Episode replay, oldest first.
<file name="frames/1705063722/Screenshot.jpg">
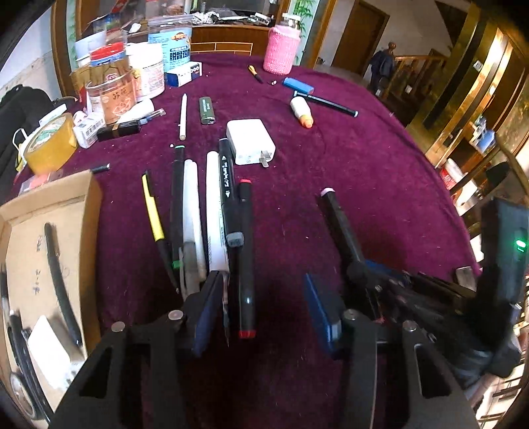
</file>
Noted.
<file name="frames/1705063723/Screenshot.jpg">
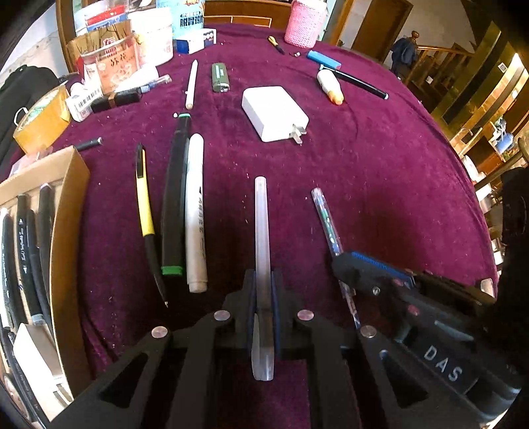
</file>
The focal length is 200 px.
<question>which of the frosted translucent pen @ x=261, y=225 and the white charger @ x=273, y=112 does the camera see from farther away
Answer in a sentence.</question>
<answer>Of the frosted translucent pen @ x=261, y=225 and the white charger @ x=273, y=112, the one with the larger depth is the white charger.</answer>
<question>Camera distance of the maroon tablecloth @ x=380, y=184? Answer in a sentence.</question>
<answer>The image puts the maroon tablecloth @ x=380, y=184 at a depth of 18.3 centimeters.</answer>
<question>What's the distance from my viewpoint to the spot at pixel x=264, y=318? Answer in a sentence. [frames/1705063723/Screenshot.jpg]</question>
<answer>Along the camera's viewing axis, the spot at pixel x=264, y=318 is 10.4 centimeters out.</answer>
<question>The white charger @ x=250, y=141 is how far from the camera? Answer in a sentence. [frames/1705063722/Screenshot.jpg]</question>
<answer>Relative to the camera, the white charger @ x=250, y=141 sits at a depth of 21.7 centimeters.</answer>
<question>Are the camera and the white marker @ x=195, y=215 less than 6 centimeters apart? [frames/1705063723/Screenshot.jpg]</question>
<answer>nope</answer>
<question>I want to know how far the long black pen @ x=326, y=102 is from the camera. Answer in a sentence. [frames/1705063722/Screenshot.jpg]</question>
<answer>Along the camera's viewing axis, the long black pen @ x=326, y=102 is 35.9 centimeters out.</answer>
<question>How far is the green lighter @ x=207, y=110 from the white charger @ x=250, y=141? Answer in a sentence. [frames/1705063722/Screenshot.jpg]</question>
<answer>The segment joining the green lighter @ x=207, y=110 and the white charger @ x=250, y=141 has a length of 11.2 centimeters.</answer>
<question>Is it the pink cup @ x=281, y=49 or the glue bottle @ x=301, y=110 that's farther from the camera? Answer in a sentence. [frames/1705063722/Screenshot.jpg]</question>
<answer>Of the pink cup @ x=281, y=49 and the glue bottle @ x=301, y=110, the one farther from the camera is the pink cup.</answer>
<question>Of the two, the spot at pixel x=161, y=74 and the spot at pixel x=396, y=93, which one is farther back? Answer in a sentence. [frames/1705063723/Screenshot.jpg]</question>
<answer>Of the spot at pixel x=161, y=74 and the spot at pixel x=396, y=93, the more distant from the viewpoint is the spot at pixel x=396, y=93.</answer>
